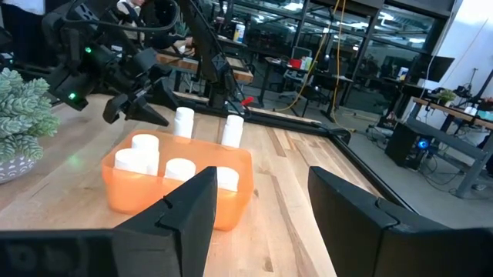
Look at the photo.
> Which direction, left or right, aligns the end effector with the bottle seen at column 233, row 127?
Left.
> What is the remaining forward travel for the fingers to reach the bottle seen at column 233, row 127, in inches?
16.5 in.
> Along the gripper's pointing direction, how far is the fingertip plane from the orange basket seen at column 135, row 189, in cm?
15.8 cm.
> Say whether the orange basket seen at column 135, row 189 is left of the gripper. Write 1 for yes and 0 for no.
1
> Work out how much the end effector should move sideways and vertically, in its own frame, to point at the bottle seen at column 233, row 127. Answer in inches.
1.4 in left / 4.4 in down.
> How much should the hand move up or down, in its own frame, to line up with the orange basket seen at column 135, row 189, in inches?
4.1 in down.
